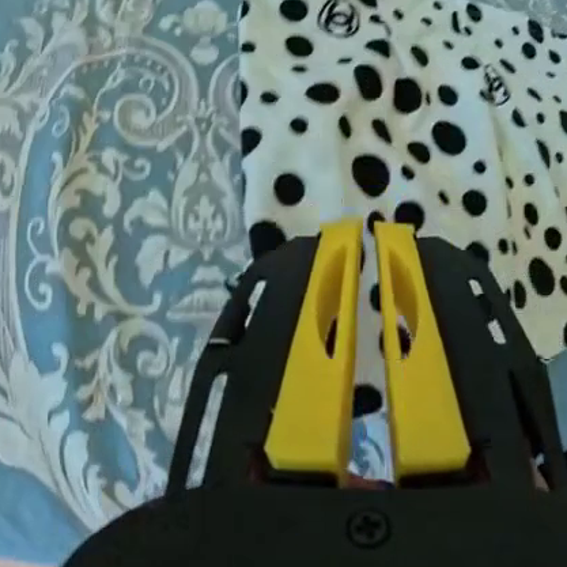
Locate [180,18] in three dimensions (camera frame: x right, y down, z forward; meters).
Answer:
(-0.098, -0.216, 0.270)

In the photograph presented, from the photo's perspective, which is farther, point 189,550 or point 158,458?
point 158,458

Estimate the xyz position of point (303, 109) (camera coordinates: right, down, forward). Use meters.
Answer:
(0.011, -0.121, 0.250)

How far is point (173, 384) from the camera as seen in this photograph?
0.773 ft

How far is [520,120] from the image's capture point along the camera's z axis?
0.302 metres

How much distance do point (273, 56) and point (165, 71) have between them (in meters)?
0.085

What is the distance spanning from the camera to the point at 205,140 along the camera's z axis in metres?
0.263

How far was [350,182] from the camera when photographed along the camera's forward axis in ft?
0.829

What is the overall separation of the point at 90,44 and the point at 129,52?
0.116 ft

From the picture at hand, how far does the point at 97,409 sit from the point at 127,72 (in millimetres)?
236

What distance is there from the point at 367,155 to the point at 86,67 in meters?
0.228

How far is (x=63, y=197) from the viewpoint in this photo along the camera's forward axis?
0.234 m

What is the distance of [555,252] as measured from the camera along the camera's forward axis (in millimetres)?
290

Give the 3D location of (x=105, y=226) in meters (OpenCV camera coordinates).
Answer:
(-0.120, -0.035, 0.242)

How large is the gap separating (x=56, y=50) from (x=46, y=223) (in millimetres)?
144

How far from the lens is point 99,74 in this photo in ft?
0.824

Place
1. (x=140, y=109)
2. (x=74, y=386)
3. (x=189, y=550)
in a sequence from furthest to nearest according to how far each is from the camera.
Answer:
1. (x=140, y=109)
2. (x=74, y=386)
3. (x=189, y=550)

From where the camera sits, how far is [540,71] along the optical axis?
32.0cm

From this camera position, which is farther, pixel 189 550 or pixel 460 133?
pixel 460 133

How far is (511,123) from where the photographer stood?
0.300 metres

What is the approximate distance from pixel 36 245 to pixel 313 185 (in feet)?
0.621

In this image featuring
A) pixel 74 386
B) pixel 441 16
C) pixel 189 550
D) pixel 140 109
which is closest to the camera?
pixel 189 550

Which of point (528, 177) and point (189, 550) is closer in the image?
point (189, 550)
